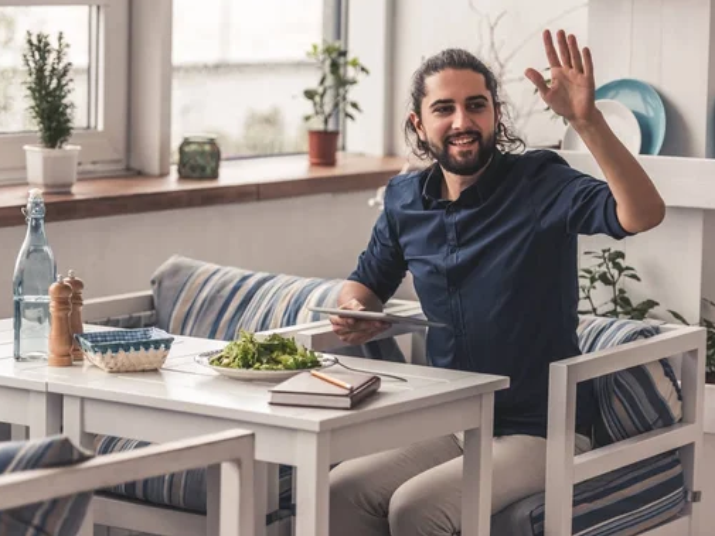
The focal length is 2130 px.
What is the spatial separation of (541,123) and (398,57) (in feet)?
2.16

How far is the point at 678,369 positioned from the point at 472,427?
103 centimetres

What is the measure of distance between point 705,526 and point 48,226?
1.73 metres

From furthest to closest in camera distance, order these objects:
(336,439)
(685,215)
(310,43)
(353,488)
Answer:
(310,43), (685,215), (353,488), (336,439)

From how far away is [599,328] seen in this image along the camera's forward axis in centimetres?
448

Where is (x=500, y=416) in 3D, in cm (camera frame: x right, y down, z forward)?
(27, 29, 408)

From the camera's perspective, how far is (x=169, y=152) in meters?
6.04

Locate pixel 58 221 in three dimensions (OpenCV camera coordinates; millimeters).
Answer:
(-727, -114, 5174)

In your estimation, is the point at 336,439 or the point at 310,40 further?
the point at 310,40

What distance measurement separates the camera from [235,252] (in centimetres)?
599

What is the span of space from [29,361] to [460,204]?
0.90 meters

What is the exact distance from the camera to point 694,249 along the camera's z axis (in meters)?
4.94

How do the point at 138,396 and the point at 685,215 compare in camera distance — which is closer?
the point at 138,396

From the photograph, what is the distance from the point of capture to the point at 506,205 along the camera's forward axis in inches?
159

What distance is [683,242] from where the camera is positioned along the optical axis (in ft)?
16.3

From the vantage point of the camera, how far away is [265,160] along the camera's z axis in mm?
6736

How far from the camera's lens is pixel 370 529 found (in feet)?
12.9

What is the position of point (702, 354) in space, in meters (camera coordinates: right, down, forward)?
(0.71, 0.18, 4.40)

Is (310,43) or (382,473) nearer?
(382,473)

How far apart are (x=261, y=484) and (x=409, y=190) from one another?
84 centimetres

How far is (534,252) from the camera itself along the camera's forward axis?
3996 millimetres

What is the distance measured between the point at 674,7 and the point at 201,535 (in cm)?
177

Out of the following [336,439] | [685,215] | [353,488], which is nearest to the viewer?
[336,439]
